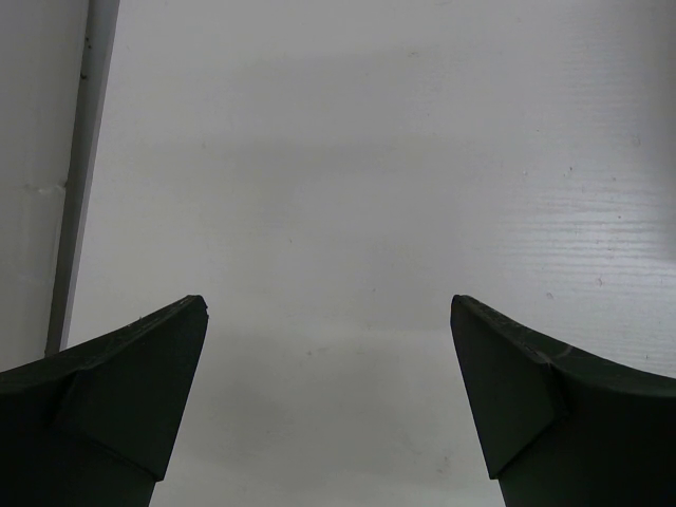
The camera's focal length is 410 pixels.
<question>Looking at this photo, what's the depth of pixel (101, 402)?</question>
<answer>88 mm</answer>
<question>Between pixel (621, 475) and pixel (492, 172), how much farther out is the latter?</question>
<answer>169 mm</answer>
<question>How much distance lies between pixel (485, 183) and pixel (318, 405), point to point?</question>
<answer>161 mm</answer>
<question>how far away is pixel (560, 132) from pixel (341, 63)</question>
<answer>141 mm</answer>
